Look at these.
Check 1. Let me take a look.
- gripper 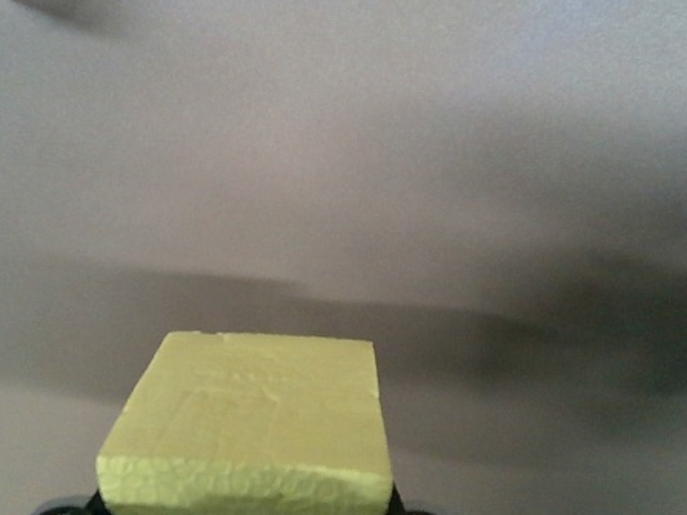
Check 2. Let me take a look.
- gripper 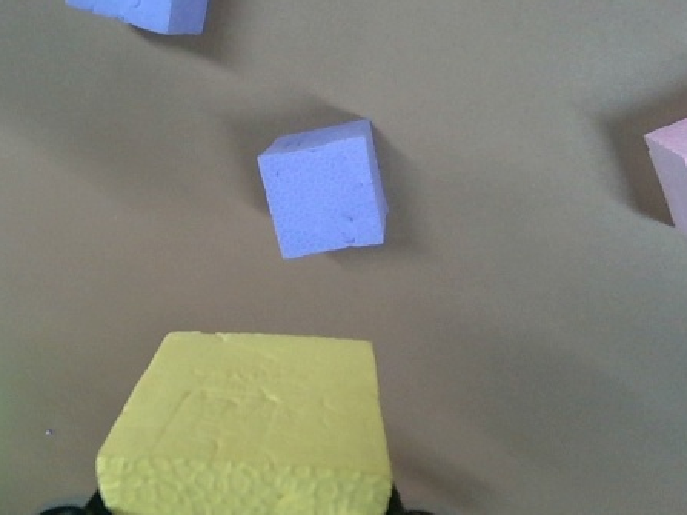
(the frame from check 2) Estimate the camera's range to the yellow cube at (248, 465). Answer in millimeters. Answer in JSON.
{"answer_mm": 111}
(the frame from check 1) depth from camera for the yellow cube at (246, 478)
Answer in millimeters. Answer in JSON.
{"answer_mm": 112}
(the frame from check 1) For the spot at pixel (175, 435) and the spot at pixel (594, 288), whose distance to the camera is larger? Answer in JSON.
{"answer": "spot at pixel (594, 288)"}
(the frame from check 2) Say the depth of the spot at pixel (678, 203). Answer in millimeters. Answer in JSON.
{"answer_mm": 344}
